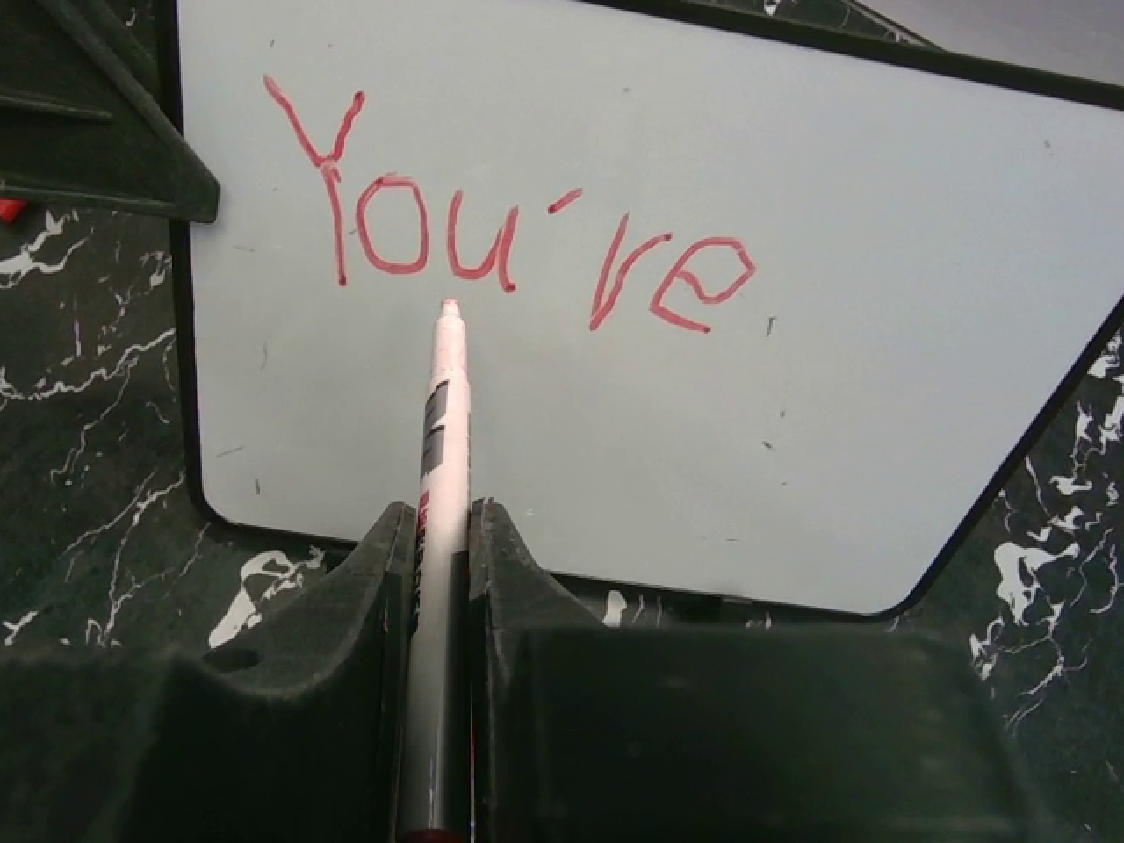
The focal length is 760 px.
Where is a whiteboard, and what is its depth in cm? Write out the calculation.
Location: (749, 431)
Opposite edges: (188, 231), (1086, 352)
Size in pixels = √((1086 − 188)² + (352 − 231)²) = 906 px
Actual size ≈ 28.9 cm
Depth = focal length × actual size / size in pixels = 760 × 28.9 / 906 = 24.2 cm
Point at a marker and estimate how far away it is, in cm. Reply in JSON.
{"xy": [438, 719], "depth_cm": 10.2}
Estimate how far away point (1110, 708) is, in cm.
35.4
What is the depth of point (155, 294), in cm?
35.5
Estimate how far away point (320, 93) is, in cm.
20.8
